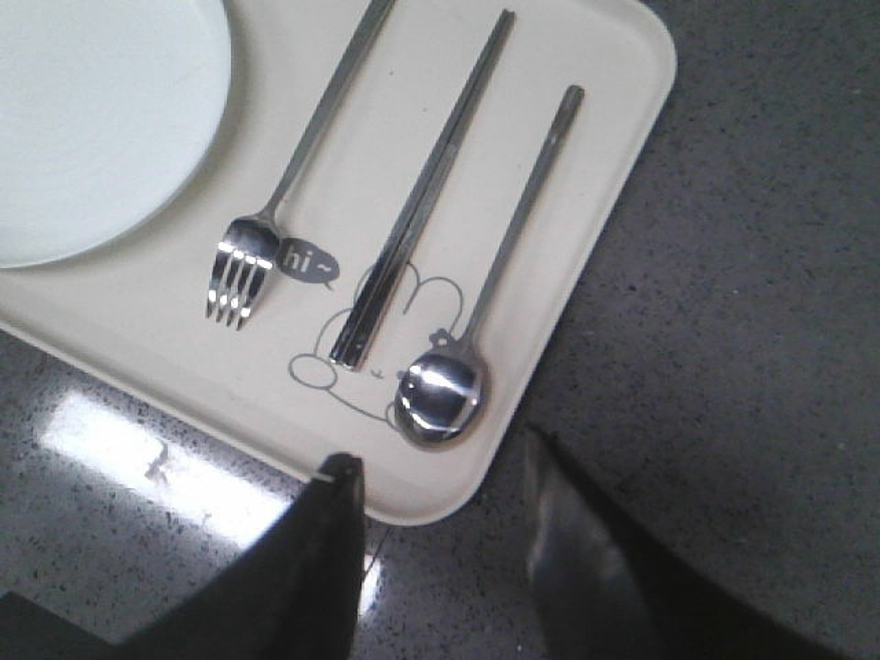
Drawing a vertical line through the fork at (249, 244), how many of the spoon at (442, 395) and the fork at (249, 244) lie strictly to its right in the picture: none or one?
one
If this photo were rotated 90 degrees counterclockwise, would the spoon at (442, 395) end up above or below the fork at (249, 244)?
above
